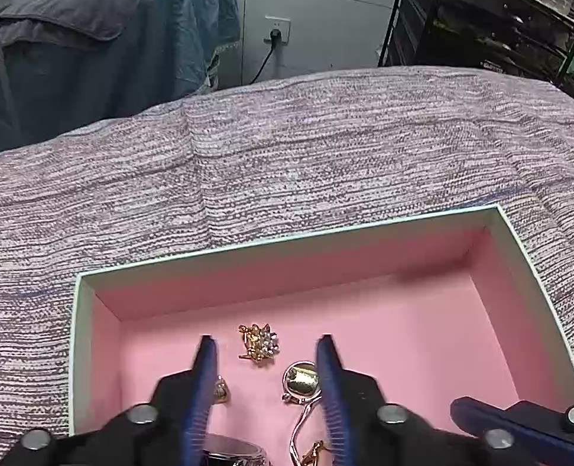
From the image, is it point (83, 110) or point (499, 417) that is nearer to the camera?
point (499, 417)

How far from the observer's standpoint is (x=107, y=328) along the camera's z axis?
14.7cm

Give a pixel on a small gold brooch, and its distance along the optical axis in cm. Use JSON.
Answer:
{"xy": [258, 343], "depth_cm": 15.7}

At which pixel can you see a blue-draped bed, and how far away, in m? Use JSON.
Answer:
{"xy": [59, 48], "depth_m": 0.484}

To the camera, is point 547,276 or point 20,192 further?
point 20,192

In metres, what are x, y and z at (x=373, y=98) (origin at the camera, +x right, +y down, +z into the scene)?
(0.074, -0.114, 0.287)

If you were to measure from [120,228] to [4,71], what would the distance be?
48.5 centimetres

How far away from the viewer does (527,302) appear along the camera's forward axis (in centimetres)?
13.9

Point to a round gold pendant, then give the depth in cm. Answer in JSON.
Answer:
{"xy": [301, 380], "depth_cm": 15.3}

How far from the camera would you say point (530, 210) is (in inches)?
8.50

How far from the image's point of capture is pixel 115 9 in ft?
1.59

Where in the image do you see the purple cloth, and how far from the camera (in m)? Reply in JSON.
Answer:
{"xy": [207, 166], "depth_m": 0.232}

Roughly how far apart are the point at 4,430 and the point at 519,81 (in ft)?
1.87

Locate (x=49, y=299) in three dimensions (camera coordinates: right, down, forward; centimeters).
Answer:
(-13.2, 3.6, 16.9)

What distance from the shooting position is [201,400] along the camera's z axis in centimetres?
9.0

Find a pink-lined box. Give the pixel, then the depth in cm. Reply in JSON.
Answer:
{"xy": [284, 243], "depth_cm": 14.3}

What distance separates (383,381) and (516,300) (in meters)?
0.07

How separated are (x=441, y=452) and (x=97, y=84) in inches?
28.39

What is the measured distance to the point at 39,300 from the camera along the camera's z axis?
0.17 meters

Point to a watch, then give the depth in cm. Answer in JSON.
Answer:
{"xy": [233, 461], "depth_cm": 10.2}

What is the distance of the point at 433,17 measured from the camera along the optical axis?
590 mm

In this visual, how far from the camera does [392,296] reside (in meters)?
0.18

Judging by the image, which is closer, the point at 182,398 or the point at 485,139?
the point at 182,398
